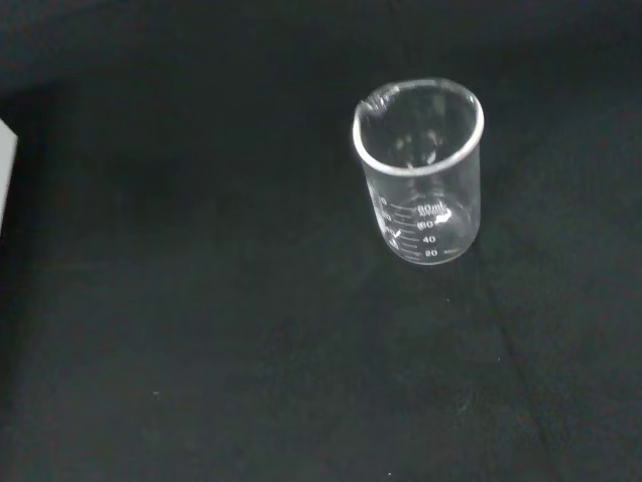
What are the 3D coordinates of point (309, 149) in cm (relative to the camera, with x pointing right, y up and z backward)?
(-0.7, 5.5, -37.0)

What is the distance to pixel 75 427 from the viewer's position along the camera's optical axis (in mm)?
305

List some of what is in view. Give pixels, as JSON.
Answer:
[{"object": "beaker", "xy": [422, 170]}]

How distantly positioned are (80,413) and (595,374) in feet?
0.79

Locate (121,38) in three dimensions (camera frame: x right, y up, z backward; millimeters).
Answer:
(-153, 155, -477)

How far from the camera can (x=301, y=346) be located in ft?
0.98

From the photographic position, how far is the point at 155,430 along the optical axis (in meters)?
0.29

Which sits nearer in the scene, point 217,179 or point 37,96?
point 217,179

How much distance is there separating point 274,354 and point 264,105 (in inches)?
6.92

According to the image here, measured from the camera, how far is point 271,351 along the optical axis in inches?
11.91

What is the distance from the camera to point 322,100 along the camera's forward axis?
0.39 metres

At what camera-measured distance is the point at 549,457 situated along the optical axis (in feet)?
0.82

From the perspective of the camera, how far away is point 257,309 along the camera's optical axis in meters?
0.32

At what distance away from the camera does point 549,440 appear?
0.25 metres

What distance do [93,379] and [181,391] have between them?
0.167ft

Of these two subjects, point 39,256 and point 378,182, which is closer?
point 378,182

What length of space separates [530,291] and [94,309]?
9.02 inches

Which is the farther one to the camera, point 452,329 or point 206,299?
point 206,299
